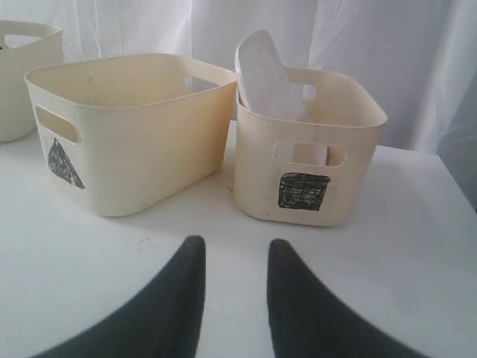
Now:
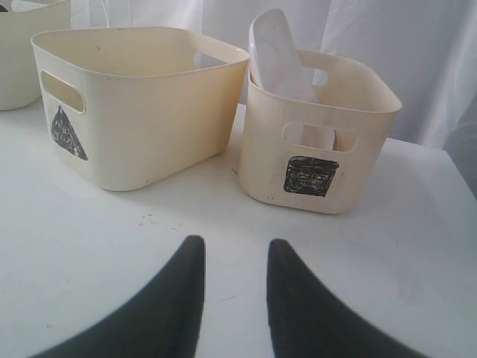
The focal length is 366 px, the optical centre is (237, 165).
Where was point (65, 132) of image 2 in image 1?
[61, 162]
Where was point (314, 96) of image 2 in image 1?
[304, 110]
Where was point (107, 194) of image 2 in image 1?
[106, 220]
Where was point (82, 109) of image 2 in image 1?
[77, 140]
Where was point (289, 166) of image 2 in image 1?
[282, 183]
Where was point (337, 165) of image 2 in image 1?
[328, 180]
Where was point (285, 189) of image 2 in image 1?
[280, 205]
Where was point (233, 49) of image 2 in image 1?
[222, 71]
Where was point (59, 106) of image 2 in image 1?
[55, 138]
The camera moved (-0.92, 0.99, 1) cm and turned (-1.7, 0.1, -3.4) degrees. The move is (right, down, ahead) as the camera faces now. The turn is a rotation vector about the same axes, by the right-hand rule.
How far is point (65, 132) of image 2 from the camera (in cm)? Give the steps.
In image 1: (61, 162)
Lens distortion: small
Corrected for the turn = (61, 162) rotated by (1.7, -0.1, 3.4) degrees = (61, 141)
Disparity in y = 141 - 132 = 9 px, too small to triangulate
Depth ≈ 42.8 cm
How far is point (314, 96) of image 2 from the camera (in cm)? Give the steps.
In image 1: (304, 110)
Lens distortion: small
Corrected for the turn = (304, 110) rotated by (1.7, -0.1, 3.4) degrees = (307, 103)
Disparity in x = 307 - 314 = -7 px, too small to triangulate
Depth ≈ 58.9 cm
